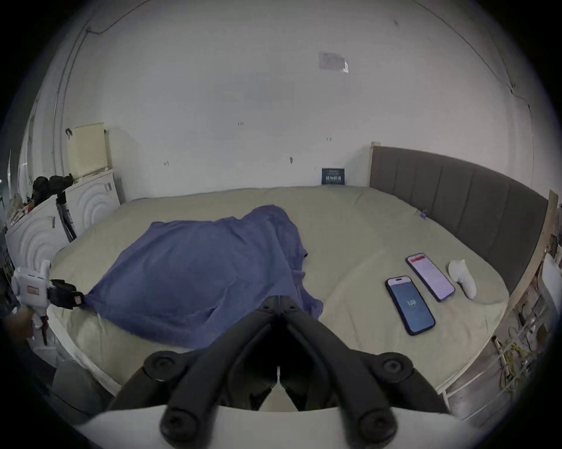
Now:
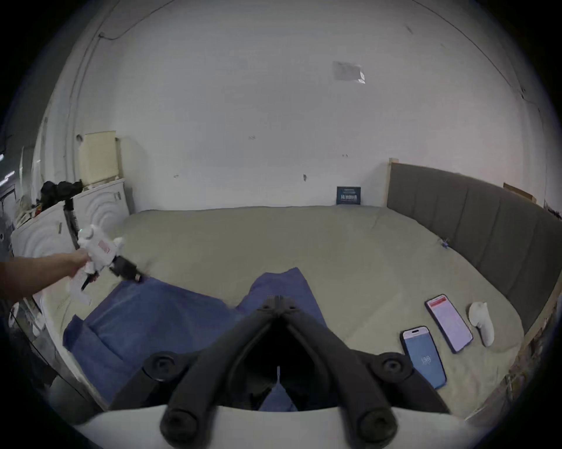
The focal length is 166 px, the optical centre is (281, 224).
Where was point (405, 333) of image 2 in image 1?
[389, 281]
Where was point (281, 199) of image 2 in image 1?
[269, 181]
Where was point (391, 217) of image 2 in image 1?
[373, 194]
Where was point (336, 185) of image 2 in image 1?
[321, 167]
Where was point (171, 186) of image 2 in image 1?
[161, 173]
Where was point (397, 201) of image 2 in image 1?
[378, 181]
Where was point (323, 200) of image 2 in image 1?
[308, 181]
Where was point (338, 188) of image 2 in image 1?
[323, 169]
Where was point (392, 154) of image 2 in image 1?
[375, 138]
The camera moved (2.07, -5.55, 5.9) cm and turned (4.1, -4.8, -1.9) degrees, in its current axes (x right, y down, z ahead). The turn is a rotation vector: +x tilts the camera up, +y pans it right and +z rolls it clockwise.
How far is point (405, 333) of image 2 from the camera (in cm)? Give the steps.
Same point in image 1: (389, 281)
Lens distortion: too large to triangulate
Estimated depth ≈ 22.1 cm
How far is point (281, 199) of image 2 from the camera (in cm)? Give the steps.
Same point in image 1: (269, 181)
Lens distortion: small
Without the rotation = (269, 181) rotated by (-4.1, 4.8, 1.9) degrees = (284, 193)
Parallax in y = 193 - 199 = -6 px, too small to triangulate
Estimated depth ≈ 112.7 cm
